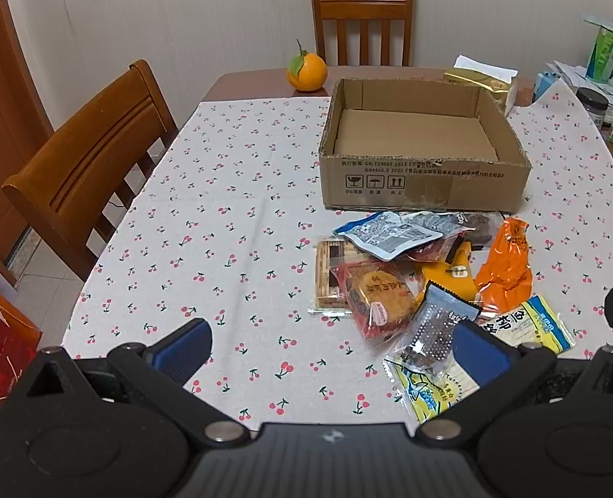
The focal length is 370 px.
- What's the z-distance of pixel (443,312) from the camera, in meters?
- 0.313 meters
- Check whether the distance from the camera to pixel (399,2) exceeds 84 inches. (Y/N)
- N
